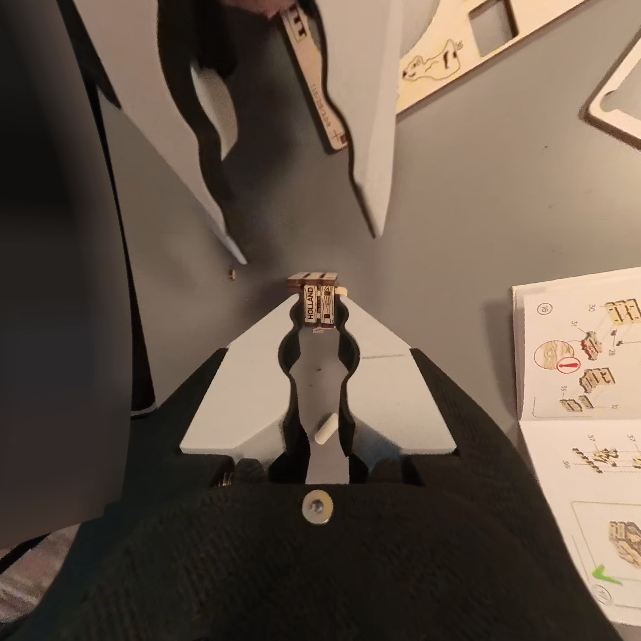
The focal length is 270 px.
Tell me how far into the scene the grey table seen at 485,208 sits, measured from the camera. From the lens, the grey table seen at 485,208 is about 5.8 in away.
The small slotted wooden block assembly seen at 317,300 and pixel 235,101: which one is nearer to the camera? Of pixel 235,101 and the small slotted wooden block assembly seen at 317,300, the one nearer the lens is the small slotted wooden block assembly seen at 317,300.
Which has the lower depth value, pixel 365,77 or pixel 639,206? For pixel 365,77 versus pixel 639,206, closer to the camera is pixel 365,77.
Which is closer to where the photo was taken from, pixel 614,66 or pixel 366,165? Measured from the camera, the closer of pixel 614,66 and pixel 366,165 is pixel 366,165.
